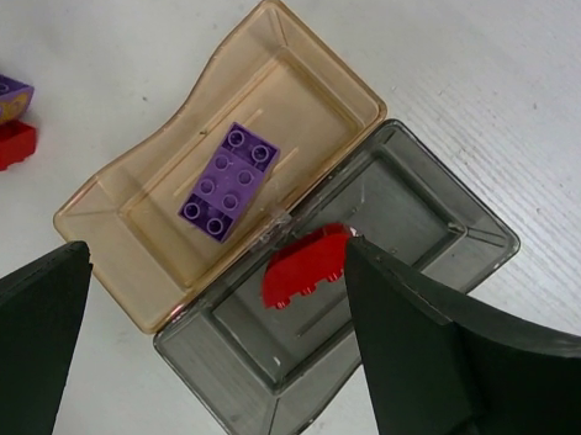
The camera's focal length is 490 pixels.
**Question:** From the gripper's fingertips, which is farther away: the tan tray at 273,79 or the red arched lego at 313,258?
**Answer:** tan tray

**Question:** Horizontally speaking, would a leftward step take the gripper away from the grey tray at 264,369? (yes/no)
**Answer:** Yes.

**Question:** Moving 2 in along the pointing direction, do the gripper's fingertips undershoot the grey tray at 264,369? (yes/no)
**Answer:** No.

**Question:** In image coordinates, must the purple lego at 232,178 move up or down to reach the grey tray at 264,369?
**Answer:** down

